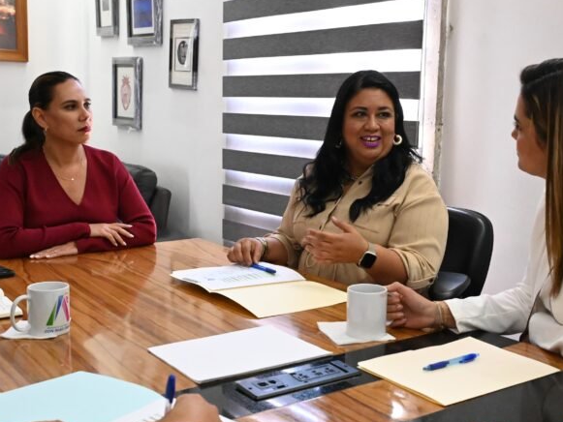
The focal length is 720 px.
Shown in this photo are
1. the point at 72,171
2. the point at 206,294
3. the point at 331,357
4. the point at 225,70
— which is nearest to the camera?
the point at 331,357

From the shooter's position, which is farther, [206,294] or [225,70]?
[225,70]

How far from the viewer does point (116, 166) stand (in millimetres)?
2942

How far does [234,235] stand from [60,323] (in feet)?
9.48

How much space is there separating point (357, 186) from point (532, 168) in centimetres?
86

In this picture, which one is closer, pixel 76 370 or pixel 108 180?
pixel 76 370

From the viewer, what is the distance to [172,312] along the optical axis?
5.75 feet

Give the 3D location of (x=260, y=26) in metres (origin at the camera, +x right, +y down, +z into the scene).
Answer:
(-0.12, -1.02, 4.01)

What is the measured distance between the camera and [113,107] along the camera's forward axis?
5.51 metres

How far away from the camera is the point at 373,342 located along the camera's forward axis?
1524mm

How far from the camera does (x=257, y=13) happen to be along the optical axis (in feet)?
13.2

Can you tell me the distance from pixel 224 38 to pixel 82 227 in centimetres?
215

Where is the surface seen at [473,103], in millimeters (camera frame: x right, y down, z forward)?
(784, -442, 2907)

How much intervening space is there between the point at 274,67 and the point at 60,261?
195 centimetres

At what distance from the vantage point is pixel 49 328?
5.08 ft

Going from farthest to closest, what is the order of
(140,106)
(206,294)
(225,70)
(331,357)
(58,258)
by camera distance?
1. (140,106)
2. (225,70)
3. (58,258)
4. (206,294)
5. (331,357)

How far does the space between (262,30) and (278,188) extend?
874 millimetres

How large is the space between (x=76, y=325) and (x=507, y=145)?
1.86m

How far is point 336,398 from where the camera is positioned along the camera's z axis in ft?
3.98

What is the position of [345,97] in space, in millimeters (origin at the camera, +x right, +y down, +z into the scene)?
(224, -397, 2507)

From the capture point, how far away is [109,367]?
1376 mm

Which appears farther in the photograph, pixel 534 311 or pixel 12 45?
pixel 12 45

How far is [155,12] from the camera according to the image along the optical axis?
4.89 m
